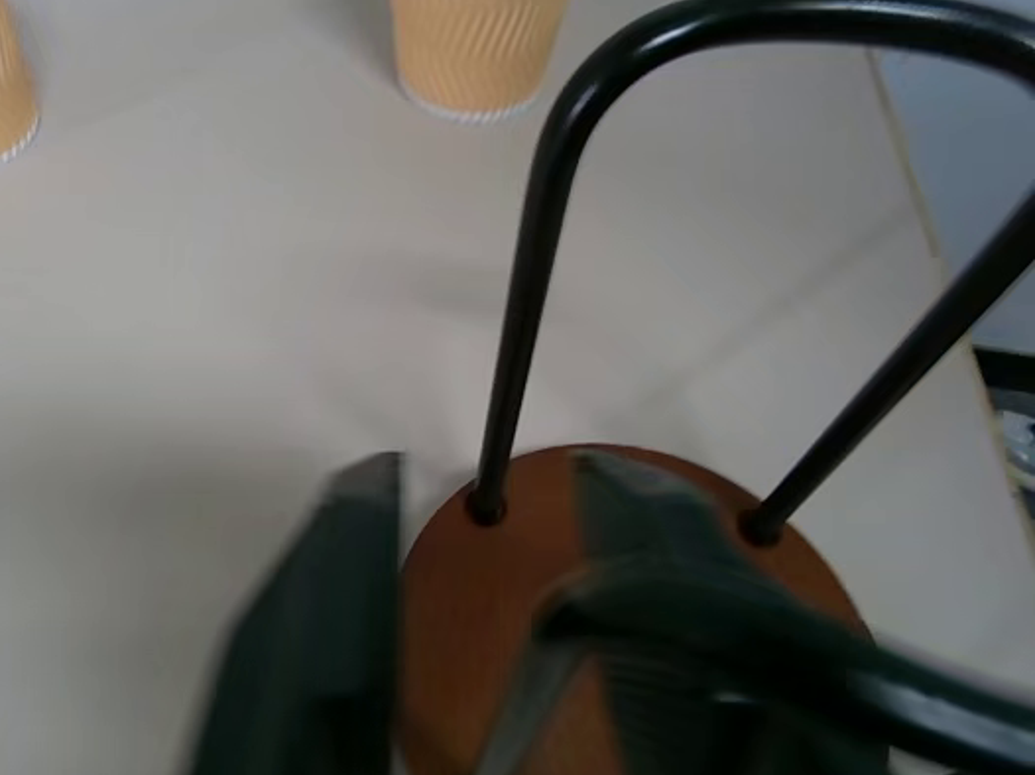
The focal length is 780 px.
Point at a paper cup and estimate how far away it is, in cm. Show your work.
Pixel: (477, 6)
Edge pixels: (394, 32), (555, 32)
Size in the image = 555 - 394 = 161 px
Physical size ≈ 5.4 cm
Distance = focal length * physical size / size in the image = 780 * 5.4 / 161 = 26.2 cm
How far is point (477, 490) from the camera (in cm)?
17.4
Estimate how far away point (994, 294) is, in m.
0.109
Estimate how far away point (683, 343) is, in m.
0.225
